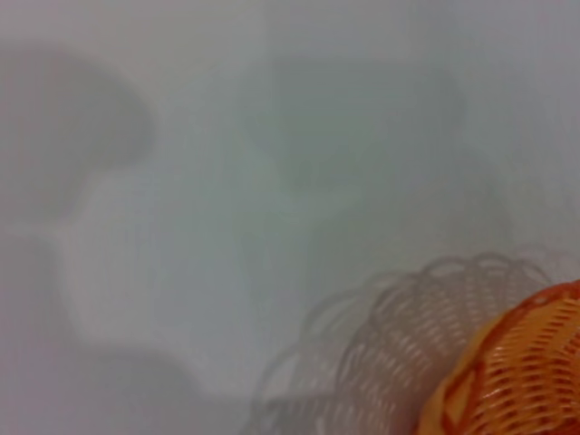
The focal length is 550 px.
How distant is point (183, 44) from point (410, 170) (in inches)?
4.42

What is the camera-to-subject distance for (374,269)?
0.226 m

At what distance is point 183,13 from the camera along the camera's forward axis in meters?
0.194

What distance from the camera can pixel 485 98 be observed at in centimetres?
28.1

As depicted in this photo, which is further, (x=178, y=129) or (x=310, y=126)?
(x=310, y=126)

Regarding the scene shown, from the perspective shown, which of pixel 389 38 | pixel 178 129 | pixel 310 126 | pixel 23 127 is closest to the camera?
pixel 23 127

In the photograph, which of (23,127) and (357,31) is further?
(357,31)

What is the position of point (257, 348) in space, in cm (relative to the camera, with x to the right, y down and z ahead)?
(-0.9, 4.5, 19.2)

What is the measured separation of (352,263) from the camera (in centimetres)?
22.0

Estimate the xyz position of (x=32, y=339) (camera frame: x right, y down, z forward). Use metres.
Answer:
(-0.070, 0.033, 0.155)

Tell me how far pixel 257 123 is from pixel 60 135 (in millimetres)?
70

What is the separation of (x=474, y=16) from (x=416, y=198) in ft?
0.359

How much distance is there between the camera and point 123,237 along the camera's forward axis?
0.173m

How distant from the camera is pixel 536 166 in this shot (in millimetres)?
297

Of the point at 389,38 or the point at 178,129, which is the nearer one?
the point at 178,129

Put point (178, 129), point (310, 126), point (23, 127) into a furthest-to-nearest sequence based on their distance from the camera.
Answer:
1. point (310, 126)
2. point (178, 129)
3. point (23, 127)

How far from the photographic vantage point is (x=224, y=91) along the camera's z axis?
0.652 feet

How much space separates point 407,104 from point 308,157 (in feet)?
0.208

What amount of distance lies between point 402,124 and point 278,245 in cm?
8.7

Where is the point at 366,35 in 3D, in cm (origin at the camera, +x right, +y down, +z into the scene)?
(3.6, -8.0, 24.2)

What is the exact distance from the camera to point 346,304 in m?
0.215

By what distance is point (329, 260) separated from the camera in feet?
0.704

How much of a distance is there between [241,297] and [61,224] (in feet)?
0.209
